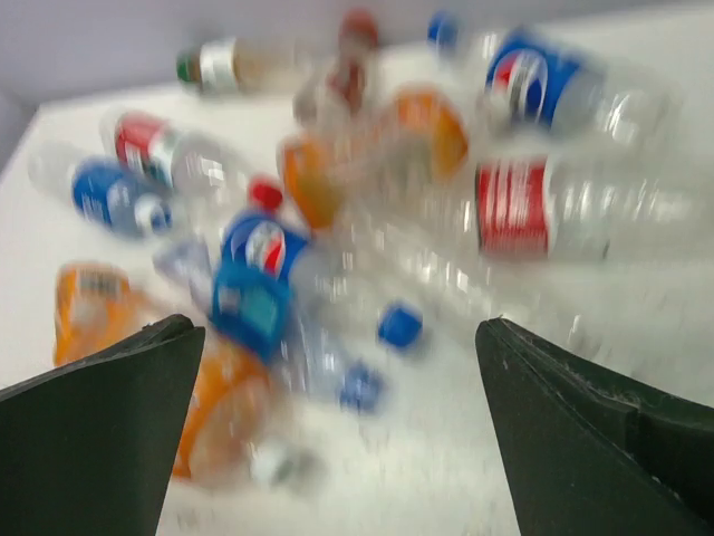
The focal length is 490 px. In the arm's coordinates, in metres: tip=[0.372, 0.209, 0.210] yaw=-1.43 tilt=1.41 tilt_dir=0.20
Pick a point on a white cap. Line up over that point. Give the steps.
White cap: pixel (273, 460)
Going straight down, the gripper lands at: (451, 444)
Error right in the picture ~ -0.106 m
Error up in the picture ~ -0.010 m
Picture right, in the arm's axes = (cos(yaw), sin(yaw)) = (cos(-1.43), sin(-1.43)) = (0.140, -0.990)
Picture up, in the arm's axes = (-sin(yaw), cos(yaw)) = (0.990, 0.140)
Move = error right * picture right + error up * picture up = -0.106 * (0.140, -0.990) + (-0.010) * (0.990, 0.140) = (-0.025, 0.104) m
New position = tip + move = (0.372, 0.209) + (-0.025, 0.104) = (0.347, 0.313) m
Distance to move = sqrt((-0.025)**2 + 0.104**2) = 0.107 m
Lined up before the move (within 0.02 m)? 0.107 >= 0.02, so no
